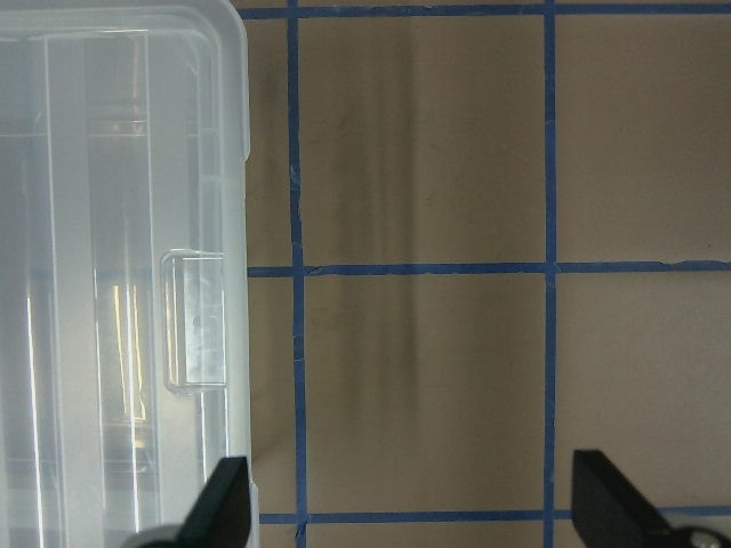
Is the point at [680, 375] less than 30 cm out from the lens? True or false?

False.

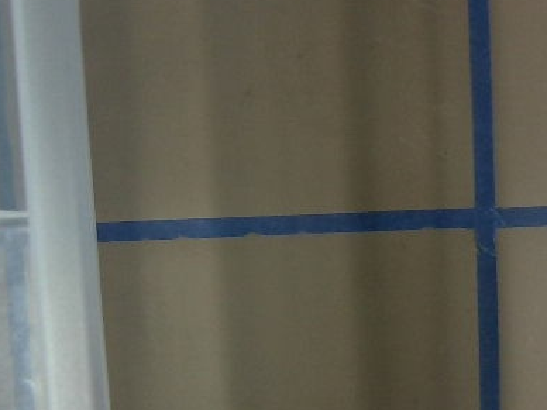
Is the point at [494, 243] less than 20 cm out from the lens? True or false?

False.

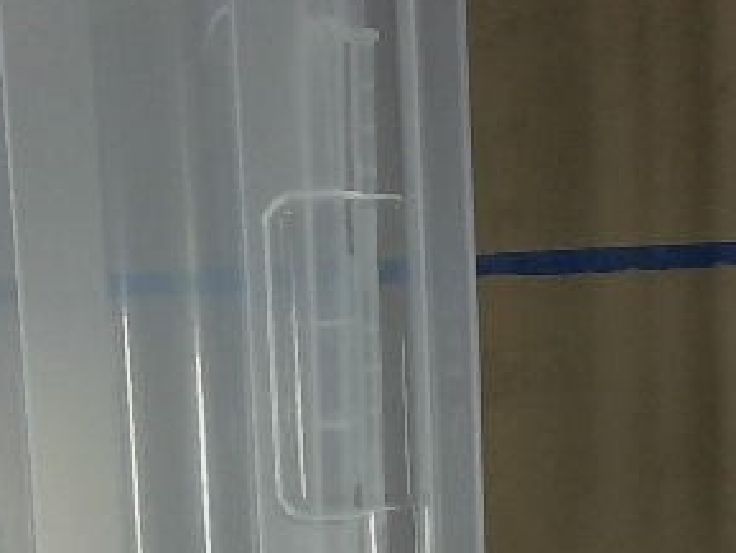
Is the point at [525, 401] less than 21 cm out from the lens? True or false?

False.

